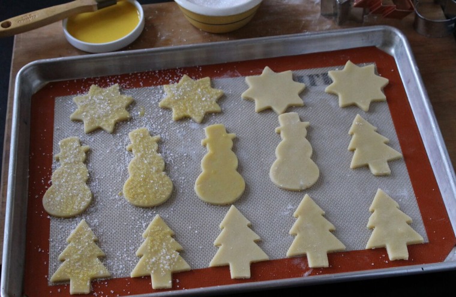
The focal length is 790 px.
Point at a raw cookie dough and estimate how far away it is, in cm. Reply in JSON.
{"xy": [219, 169], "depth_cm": 84.2}
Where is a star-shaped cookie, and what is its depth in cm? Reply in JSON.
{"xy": [191, 98], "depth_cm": 89.3}
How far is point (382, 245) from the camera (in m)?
0.79
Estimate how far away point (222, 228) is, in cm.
80.9
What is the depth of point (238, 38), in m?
0.94
